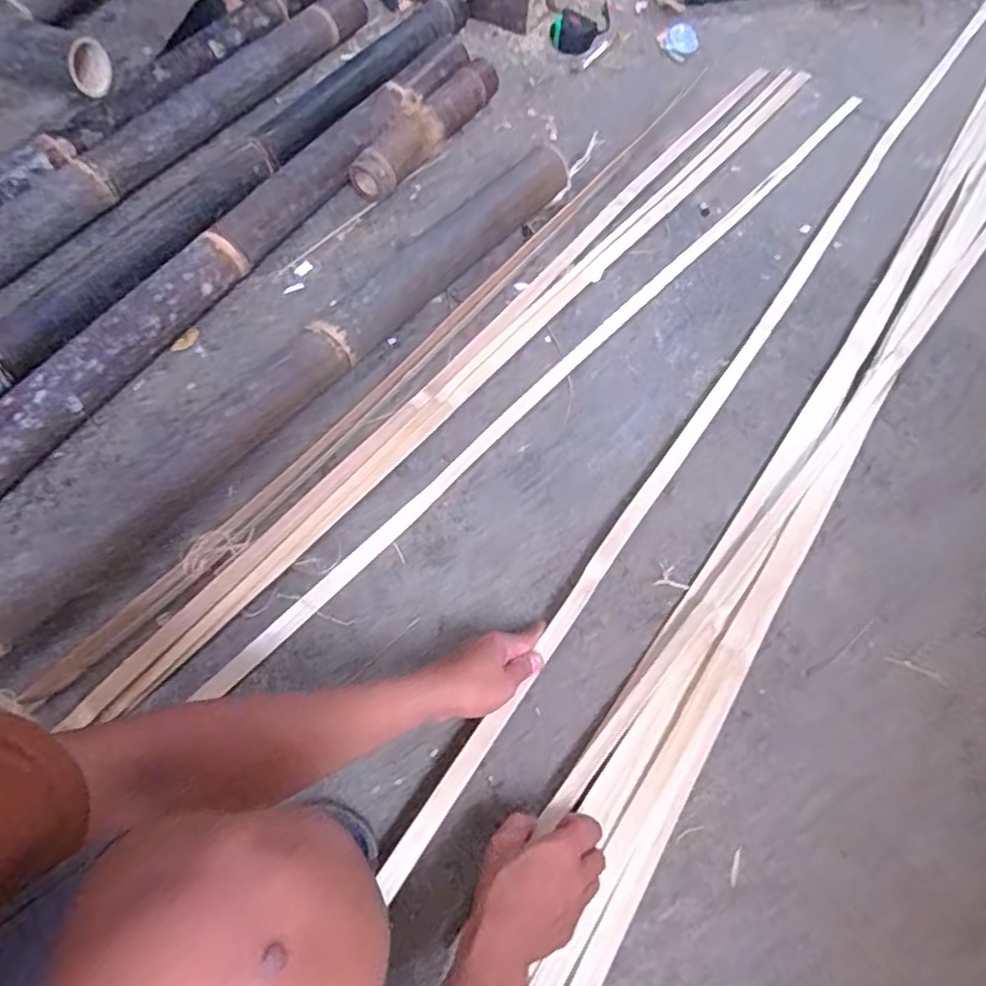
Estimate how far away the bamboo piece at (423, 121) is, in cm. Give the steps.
Endpoints: (356, 191), (491, 63)
Physical span: about 30.5 cm
Apparent span = sqrt((491 - 356)^2 + (191 - 63)^2) = 186 px
Focal length: about 640 px
Distance = focal length * physical span / apparent span = 640 * 30.5 / 186 = 104.9 cm
